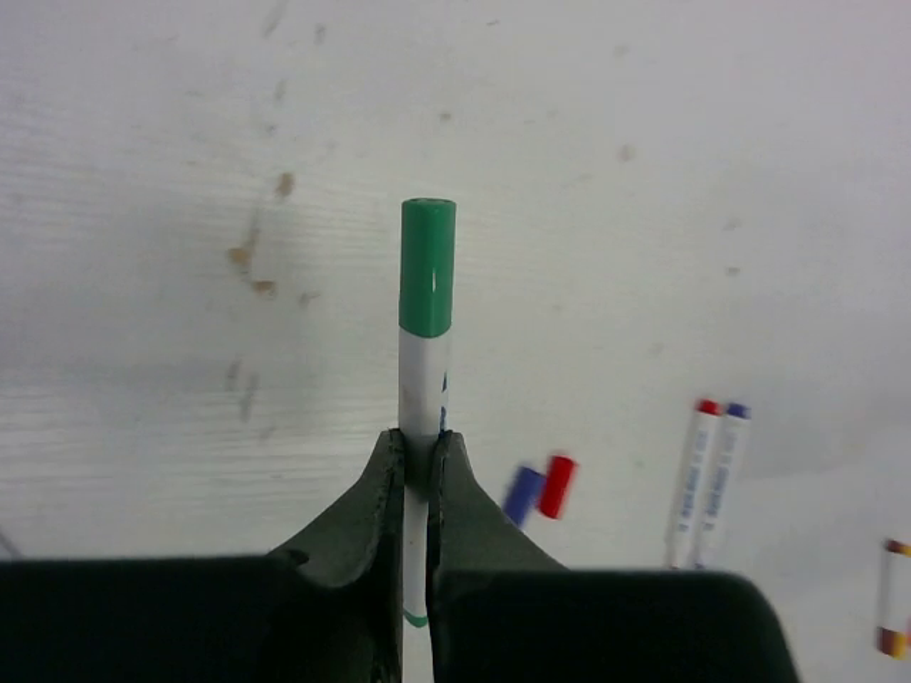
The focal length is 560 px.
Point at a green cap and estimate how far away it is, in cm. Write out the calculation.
Position in the image: (429, 219)
Endpoints: (424, 336), (429, 199)
Apparent size = sqrt((429 - 424)^2 + (336 - 199)^2) = 137 px
Actual size: about 3.1 cm
Distance from the camera = focal length * actual size / apparent size = 560 * 3.1 / 137 = 12.7 cm
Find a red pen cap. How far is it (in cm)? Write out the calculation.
Position in the image: (561, 468)
Endpoints: (545, 514), (565, 457)
Apparent size = sqrt((565 - 545)^2 + (514 - 457)^2) = 60 px
Actual size: about 3.1 cm
Distance from the camera = focal length * actual size / apparent size = 560 * 3.1 / 60 = 28.9 cm
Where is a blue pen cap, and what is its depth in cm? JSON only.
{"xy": [527, 487], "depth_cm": 26.8}
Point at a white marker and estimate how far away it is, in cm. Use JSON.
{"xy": [688, 505], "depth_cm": 33.2}
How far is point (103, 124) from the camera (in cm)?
16.8
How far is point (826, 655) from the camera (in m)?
0.480
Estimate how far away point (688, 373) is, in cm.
31.8
